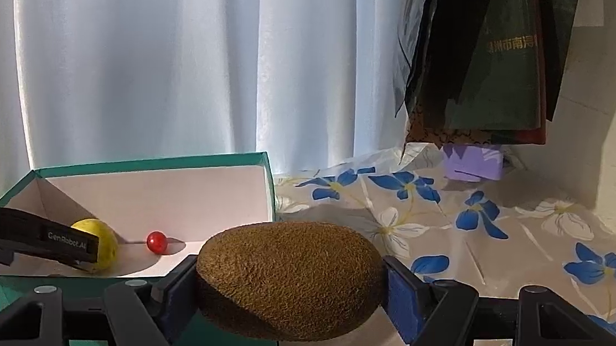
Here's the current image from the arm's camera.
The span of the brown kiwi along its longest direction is 57 mm.
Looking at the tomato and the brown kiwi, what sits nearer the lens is the brown kiwi.
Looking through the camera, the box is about 439 mm away.
